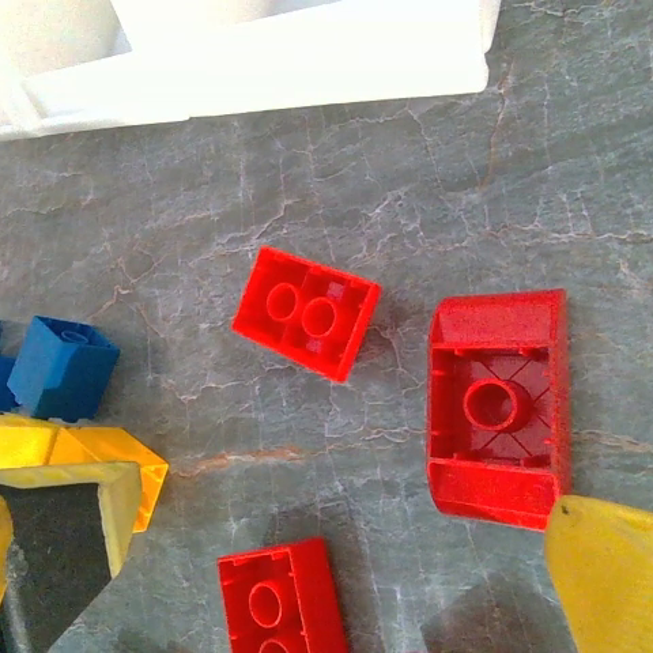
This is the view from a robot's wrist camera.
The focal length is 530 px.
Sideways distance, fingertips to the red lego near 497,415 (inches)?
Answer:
Right by 2.2 in.
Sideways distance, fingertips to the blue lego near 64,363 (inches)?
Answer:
Left by 3.8 in.
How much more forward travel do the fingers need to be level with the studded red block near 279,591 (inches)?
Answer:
1.6 in.
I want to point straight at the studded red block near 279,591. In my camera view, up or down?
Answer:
Down.
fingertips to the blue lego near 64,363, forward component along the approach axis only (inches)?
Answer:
5.5 in.
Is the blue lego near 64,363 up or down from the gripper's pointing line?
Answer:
Down.
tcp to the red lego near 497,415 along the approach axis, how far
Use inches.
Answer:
1.7 in.
